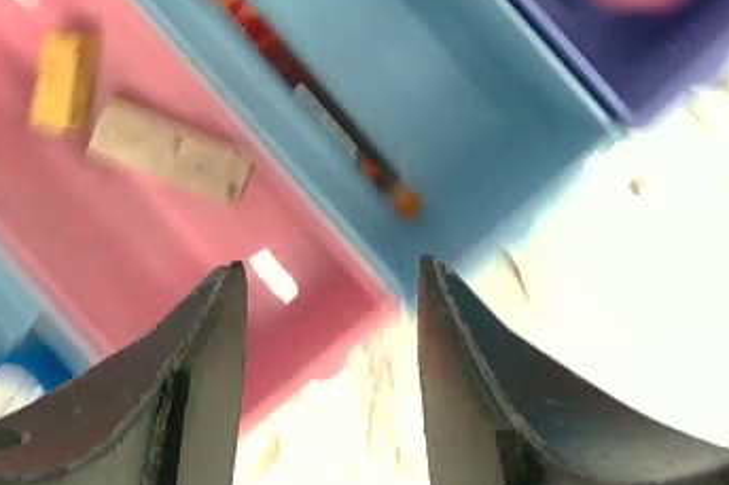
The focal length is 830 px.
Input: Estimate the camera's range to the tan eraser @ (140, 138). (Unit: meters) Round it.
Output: 0.28 m
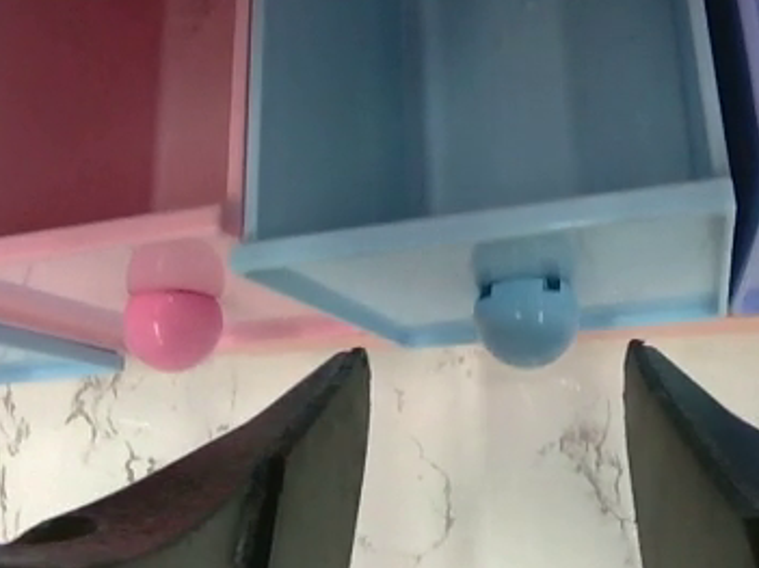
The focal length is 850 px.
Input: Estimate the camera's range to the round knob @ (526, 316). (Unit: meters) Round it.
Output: 0.14 m
